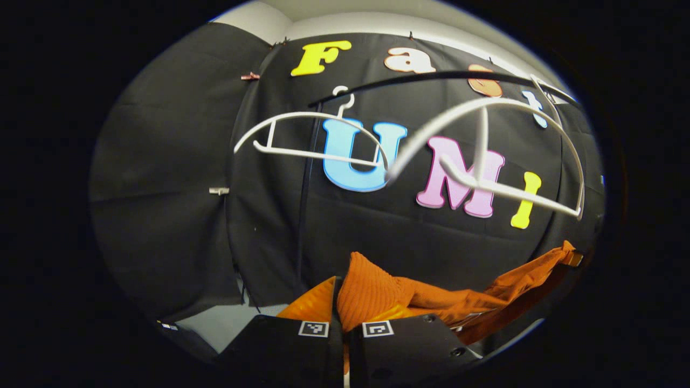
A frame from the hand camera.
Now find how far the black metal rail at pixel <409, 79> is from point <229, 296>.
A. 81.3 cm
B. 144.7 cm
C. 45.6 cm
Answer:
B
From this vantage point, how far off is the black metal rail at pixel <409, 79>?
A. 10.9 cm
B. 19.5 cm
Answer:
B
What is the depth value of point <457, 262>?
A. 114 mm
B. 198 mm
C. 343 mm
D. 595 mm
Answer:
D
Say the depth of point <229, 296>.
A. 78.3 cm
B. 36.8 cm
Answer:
A
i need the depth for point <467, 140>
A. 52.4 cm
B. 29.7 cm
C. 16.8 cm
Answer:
A
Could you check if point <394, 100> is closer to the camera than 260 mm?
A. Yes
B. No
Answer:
B
